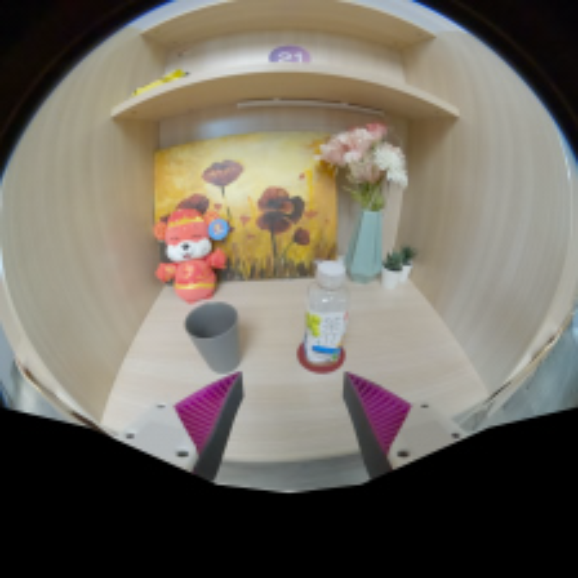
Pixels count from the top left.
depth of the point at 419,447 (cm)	5.8
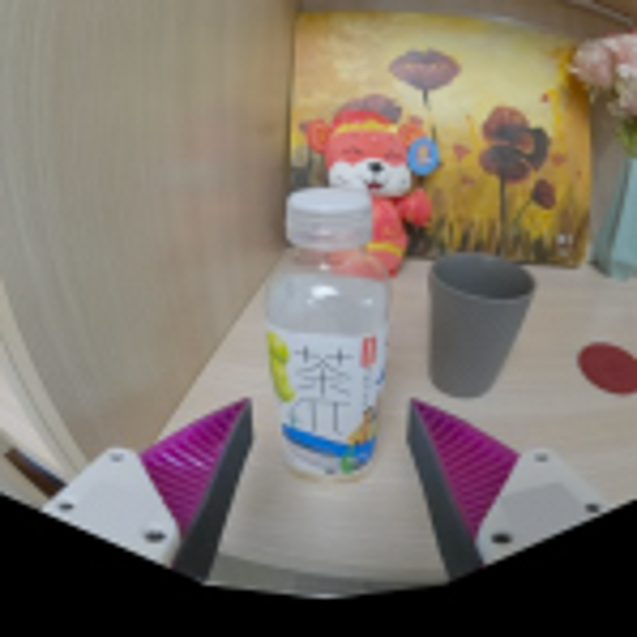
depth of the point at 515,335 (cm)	26.6
